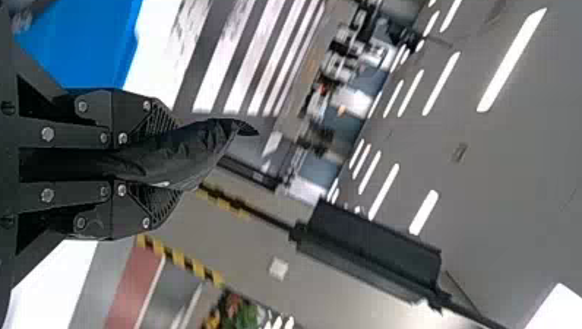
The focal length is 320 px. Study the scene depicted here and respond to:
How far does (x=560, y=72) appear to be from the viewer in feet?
9.06

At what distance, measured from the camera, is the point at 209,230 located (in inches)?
94.91

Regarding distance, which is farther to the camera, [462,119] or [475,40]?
[475,40]

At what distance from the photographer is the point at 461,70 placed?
5.19 metres

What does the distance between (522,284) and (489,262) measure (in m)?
0.40

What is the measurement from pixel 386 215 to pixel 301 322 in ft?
11.64

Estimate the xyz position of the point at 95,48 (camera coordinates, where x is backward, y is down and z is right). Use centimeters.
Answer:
(-29.6, -11.1, -18.7)

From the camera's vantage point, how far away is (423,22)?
9.89 meters

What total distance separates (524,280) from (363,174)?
270.80 inches

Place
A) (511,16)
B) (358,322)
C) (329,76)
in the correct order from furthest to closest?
1. (329,76)
2. (511,16)
3. (358,322)

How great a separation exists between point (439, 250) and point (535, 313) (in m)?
0.90

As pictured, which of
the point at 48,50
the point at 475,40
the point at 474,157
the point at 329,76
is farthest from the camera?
the point at 329,76

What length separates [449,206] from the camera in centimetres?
357.6

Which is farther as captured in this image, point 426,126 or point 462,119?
point 426,126

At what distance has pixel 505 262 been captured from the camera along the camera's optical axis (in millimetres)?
2391

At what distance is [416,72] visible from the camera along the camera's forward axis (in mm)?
8491

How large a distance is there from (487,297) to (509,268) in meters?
0.28

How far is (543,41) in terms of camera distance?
3224 millimetres

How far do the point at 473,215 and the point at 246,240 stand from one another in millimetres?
2186

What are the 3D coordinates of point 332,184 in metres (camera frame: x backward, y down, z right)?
(-11.609, 0.748, 1.514)

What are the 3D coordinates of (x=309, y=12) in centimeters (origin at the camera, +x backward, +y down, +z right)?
(-468.7, -226.4, 27.0)

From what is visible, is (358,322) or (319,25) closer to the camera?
(358,322)

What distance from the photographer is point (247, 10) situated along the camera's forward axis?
262.9 centimetres
